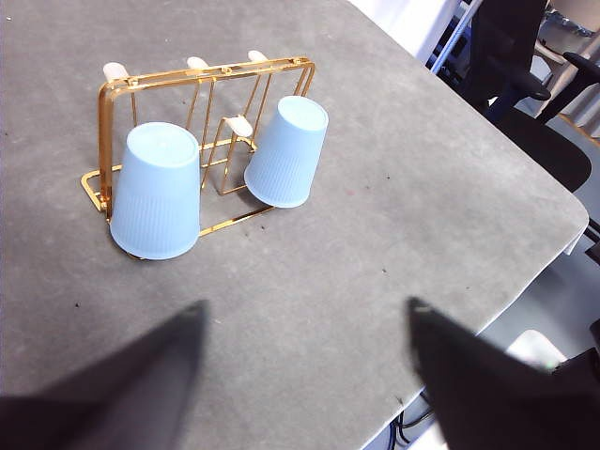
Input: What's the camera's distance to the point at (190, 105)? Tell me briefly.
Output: 605 mm, roughly.
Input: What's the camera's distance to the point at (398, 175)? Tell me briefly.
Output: 662 mm, roughly.
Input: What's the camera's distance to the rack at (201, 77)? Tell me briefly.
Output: 387 mm, roughly.
